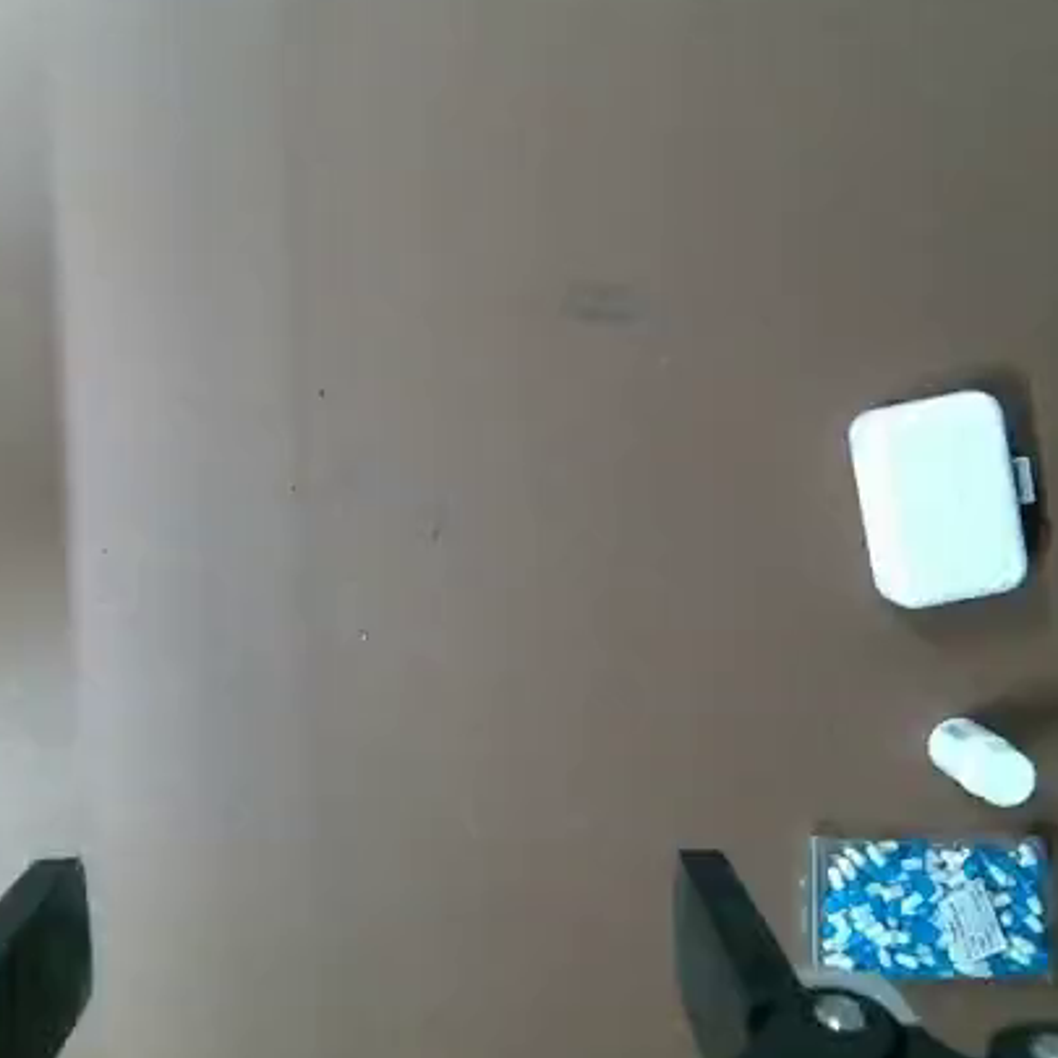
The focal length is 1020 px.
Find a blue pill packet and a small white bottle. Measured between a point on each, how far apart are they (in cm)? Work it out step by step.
Blue pill packet: at (902, 907), depth ~ 56.7 cm
Small white bottle: at (967, 751), depth ~ 53.5 cm
Offset across the image ~ 9.8 cm
Depth offset = 56.7 - 53.5 = 3.2 cm
Total distance = sqrt(offset across the image**2 + depth offset**2) = sqrt(9.8**2 + 3.2**2) = 10.3 cm
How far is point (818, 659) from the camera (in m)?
0.570
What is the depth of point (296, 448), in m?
0.573
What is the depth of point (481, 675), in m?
0.577
